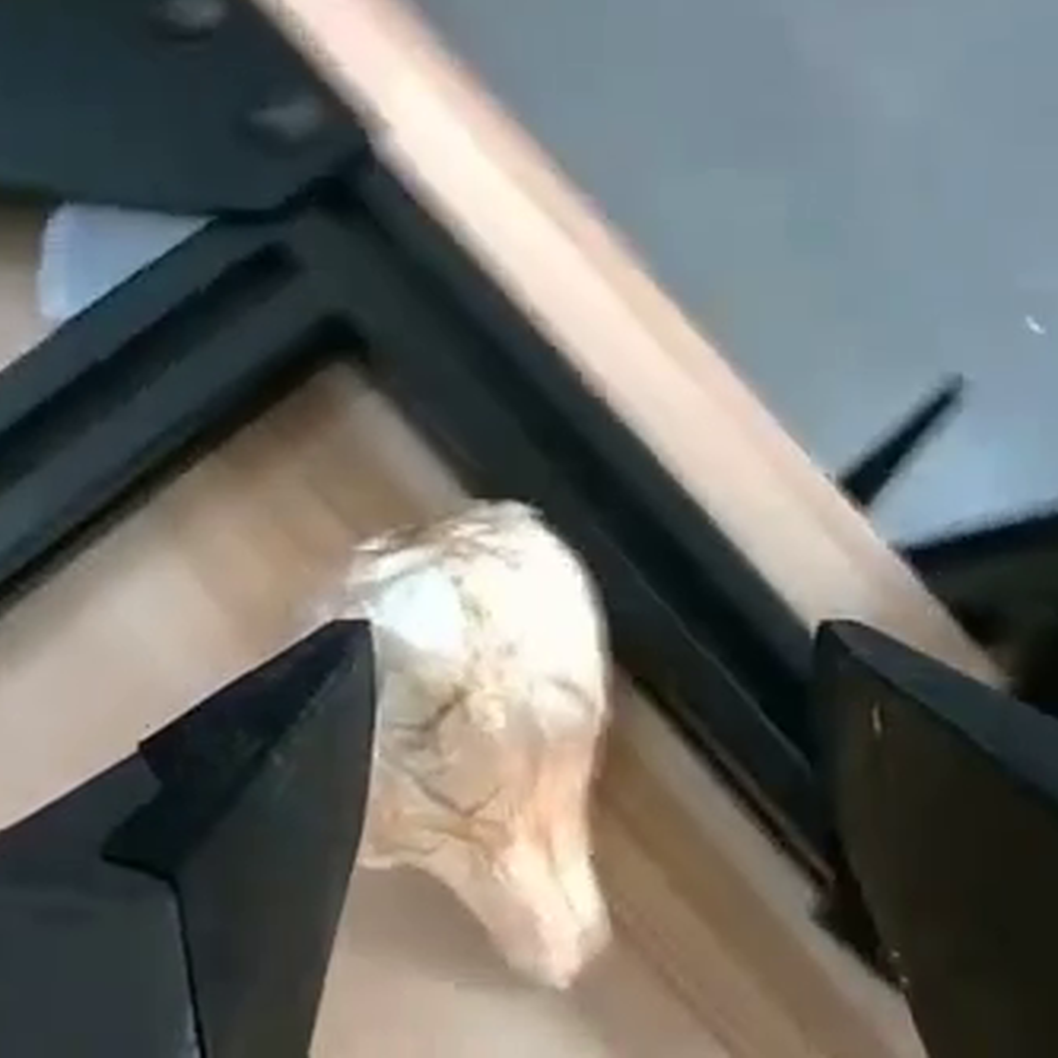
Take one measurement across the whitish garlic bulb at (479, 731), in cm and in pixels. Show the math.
Physical size ≈ 5.9 cm
Edges: (452, 516), (510, 963)
Size in pixels = √((510 - 452)² + (963 - 516)²) = 451 px
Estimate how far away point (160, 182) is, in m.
0.145
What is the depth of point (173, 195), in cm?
14.5
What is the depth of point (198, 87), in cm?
15.0
